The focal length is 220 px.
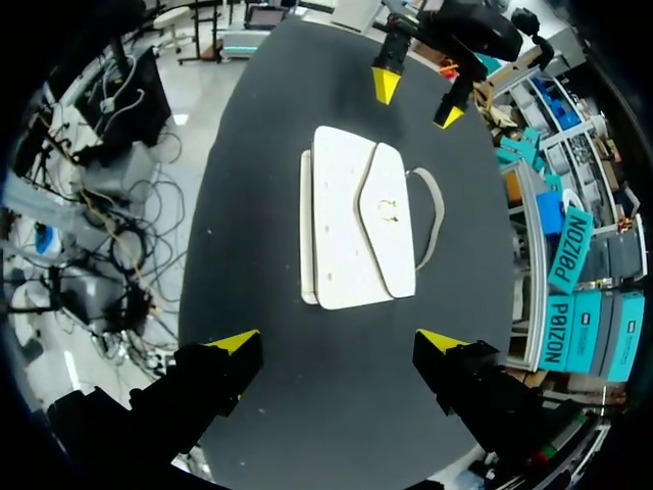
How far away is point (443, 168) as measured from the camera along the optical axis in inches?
14.71

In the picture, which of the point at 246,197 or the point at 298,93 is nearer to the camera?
the point at 246,197

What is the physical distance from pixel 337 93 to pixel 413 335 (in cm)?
42.6

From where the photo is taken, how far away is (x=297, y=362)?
0.775 ft

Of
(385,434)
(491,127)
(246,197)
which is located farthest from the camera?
(491,127)

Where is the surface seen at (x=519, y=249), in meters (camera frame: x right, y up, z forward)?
(1.250, 0.029, 1.099)

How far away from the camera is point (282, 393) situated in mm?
223

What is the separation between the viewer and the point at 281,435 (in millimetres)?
211

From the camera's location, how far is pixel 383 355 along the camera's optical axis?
0.909 ft

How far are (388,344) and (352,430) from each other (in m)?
0.150

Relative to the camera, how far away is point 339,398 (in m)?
0.247

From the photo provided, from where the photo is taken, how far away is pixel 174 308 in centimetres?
72.7

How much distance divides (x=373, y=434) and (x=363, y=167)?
0.391 meters

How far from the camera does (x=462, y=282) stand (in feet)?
1.154

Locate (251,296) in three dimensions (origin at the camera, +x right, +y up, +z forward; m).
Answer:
(-0.098, -0.048, 0.229)

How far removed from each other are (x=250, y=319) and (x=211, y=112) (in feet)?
4.236

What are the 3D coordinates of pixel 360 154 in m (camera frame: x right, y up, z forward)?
(0.027, 0.117, 0.235)

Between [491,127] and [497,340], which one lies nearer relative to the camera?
[497,340]

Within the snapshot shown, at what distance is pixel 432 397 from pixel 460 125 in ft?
2.134

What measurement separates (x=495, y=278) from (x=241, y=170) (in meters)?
0.535

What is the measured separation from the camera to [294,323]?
9.53 inches

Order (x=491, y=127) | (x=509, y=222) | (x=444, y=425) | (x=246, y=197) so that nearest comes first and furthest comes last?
(x=246, y=197) < (x=444, y=425) < (x=509, y=222) < (x=491, y=127)
